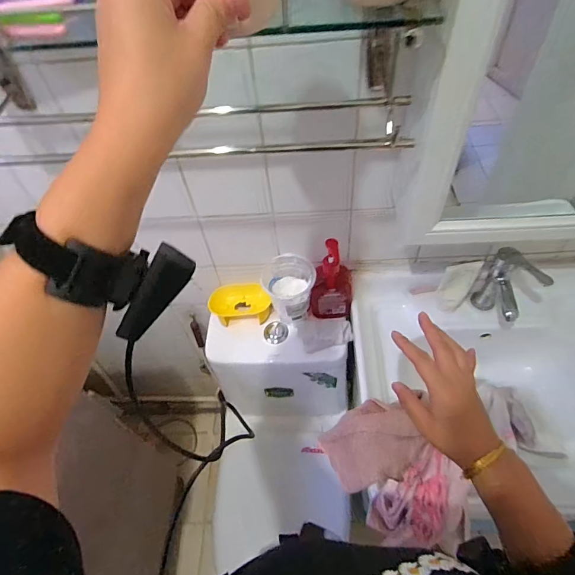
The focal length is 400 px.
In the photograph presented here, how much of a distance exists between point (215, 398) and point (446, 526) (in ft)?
3.522

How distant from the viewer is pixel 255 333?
97.1cm

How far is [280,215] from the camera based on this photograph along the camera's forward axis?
2.626 feet

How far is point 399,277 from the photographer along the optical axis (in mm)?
935

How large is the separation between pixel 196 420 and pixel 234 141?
125.3 centimetres

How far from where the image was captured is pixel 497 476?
1.323ft

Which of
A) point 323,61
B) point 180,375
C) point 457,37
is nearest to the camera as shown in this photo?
point 457,37

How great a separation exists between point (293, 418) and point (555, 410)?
2.010 feet

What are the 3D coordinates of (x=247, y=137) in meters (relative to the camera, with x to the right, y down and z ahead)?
(-0.067, -0.251, 0.660)

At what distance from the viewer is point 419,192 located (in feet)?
1.974

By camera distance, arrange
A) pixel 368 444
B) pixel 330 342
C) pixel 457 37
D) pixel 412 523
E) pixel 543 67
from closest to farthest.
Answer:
pixel 457 37, pixel 412 523, pixel 368 444, pixel 330 342, pixel 543 67

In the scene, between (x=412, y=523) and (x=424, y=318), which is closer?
(x=424, y=318)

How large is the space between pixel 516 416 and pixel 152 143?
90.7cm

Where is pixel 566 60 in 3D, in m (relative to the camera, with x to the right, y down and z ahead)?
(0.812, -0.660, 1.152)

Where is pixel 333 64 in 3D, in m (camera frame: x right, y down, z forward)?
(0.065, -0.316, 0.559)

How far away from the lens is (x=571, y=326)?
0.830 m

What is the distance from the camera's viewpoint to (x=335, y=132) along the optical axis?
2.123 feet

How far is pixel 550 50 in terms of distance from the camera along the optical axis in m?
1.229

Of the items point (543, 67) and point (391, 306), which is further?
point (543, 67)

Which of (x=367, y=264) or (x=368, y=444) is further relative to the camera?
(x=367, y=264)

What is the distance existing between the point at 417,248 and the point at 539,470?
1.654ft

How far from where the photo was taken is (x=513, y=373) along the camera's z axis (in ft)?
2.949

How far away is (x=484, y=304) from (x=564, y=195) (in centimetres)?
52.8
